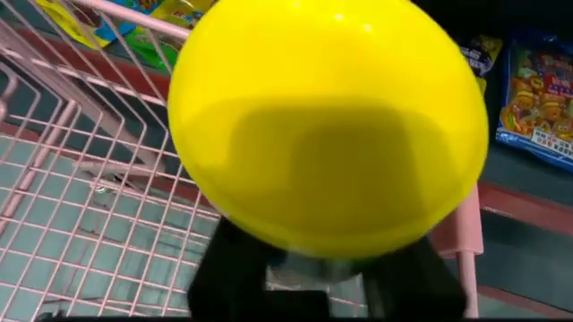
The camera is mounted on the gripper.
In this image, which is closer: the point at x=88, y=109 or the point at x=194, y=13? The point at x=88, y=109 is nearer.
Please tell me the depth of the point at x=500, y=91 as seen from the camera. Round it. Roughly 0.44 metres from the viewpoint.
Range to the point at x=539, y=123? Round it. It's roughly 0.41 metres from the lens.
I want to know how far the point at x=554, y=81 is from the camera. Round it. I'd say 0.44 metres.
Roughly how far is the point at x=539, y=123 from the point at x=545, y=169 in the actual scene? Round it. Close to 0.06 metres.
